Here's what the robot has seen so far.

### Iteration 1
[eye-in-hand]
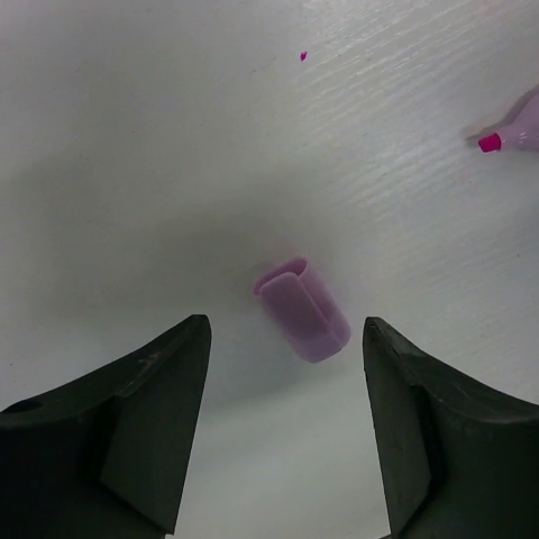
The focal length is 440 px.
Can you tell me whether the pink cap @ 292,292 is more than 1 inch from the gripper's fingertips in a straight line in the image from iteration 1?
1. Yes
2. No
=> 2

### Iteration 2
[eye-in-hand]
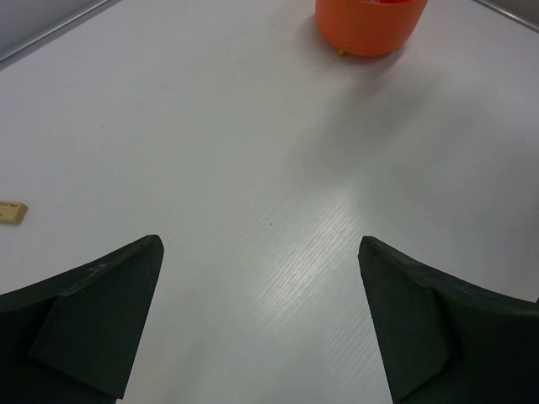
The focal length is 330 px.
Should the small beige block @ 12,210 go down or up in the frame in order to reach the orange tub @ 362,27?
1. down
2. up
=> 2
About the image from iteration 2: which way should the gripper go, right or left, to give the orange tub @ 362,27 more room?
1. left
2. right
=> 1
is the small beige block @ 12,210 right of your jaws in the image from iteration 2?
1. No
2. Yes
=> 1
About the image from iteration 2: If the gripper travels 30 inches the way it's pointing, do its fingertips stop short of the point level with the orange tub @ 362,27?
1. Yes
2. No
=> 2
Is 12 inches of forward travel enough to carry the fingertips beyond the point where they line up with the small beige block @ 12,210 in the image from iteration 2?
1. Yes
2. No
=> 1
